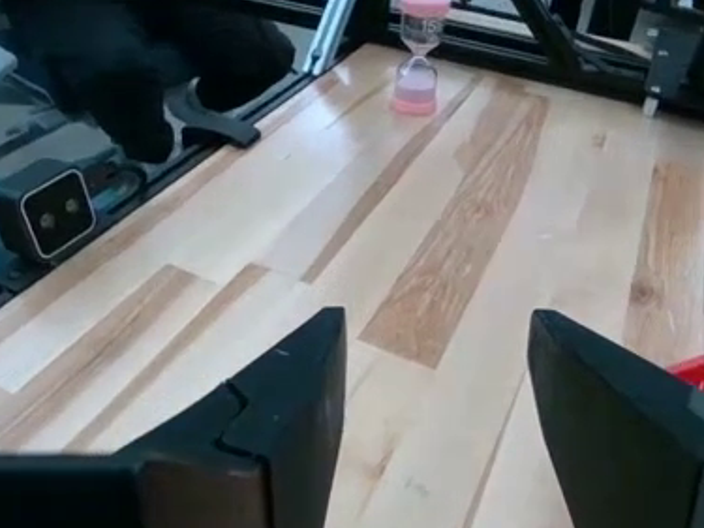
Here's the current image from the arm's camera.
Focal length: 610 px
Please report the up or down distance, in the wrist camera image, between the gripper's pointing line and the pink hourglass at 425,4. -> Up by 5cm.
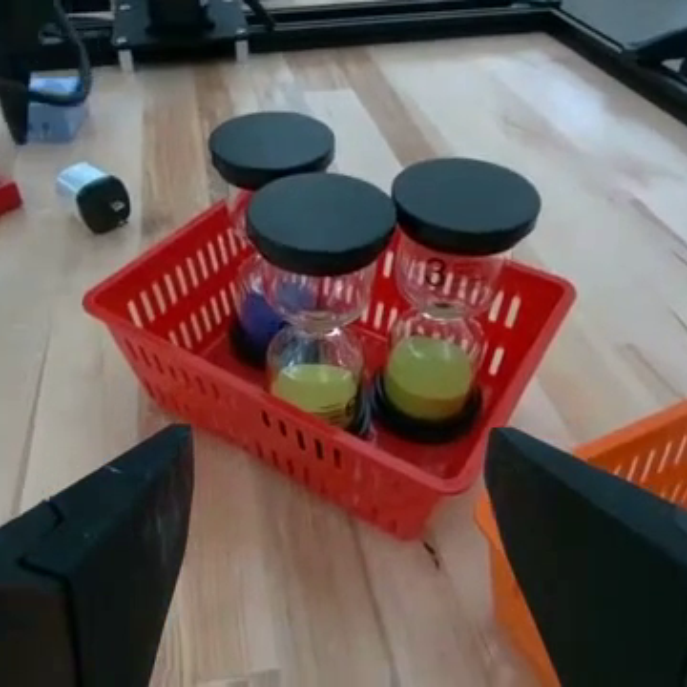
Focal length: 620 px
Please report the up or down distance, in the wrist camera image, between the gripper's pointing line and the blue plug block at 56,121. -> Up by 5cm.
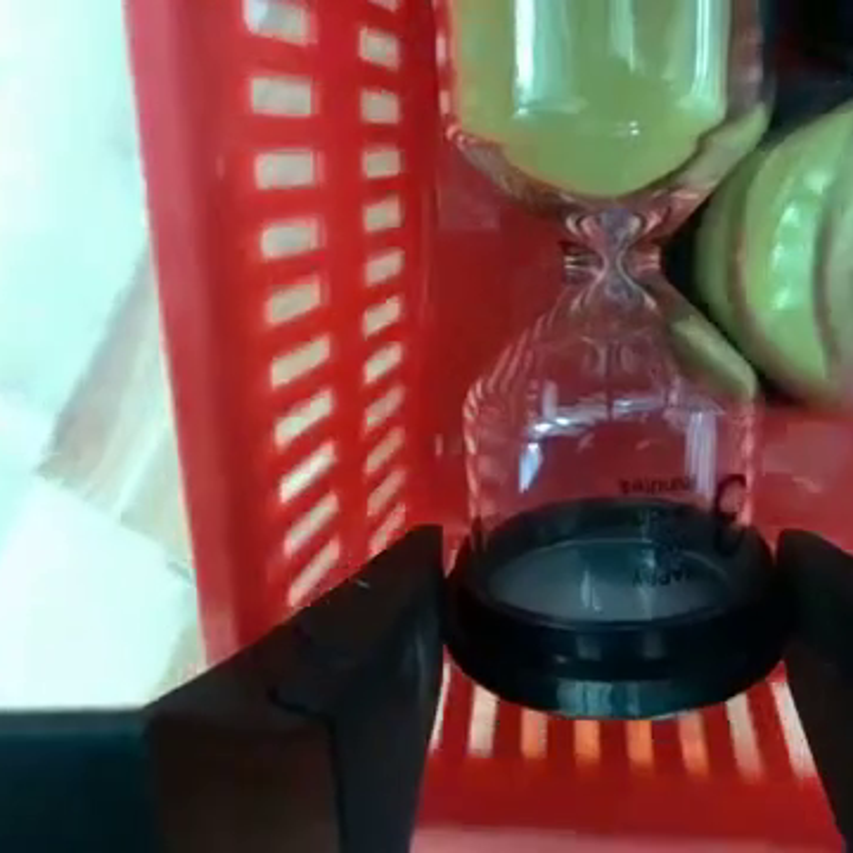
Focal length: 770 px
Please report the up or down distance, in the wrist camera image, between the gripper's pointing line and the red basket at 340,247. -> Up by 4cm.
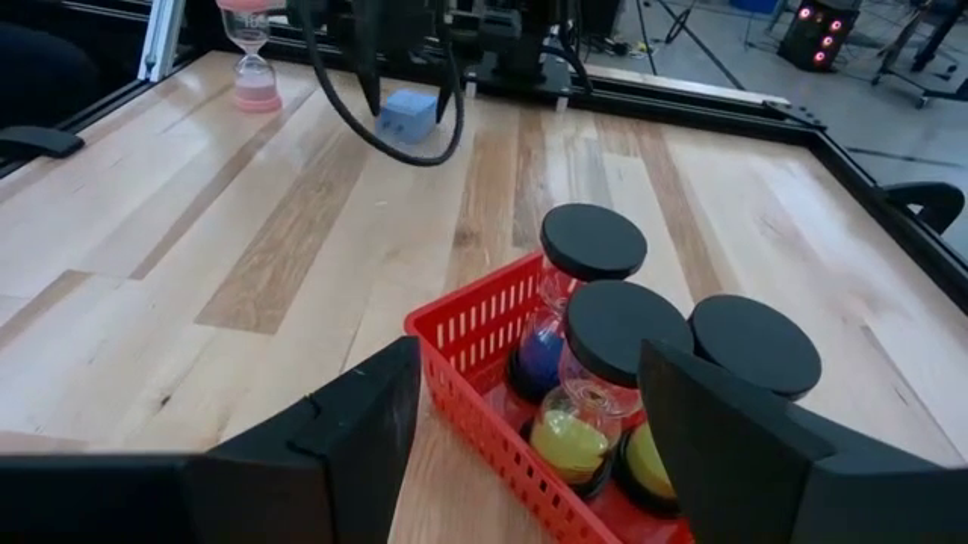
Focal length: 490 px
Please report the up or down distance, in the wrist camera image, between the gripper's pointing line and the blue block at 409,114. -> Up by 3cm.
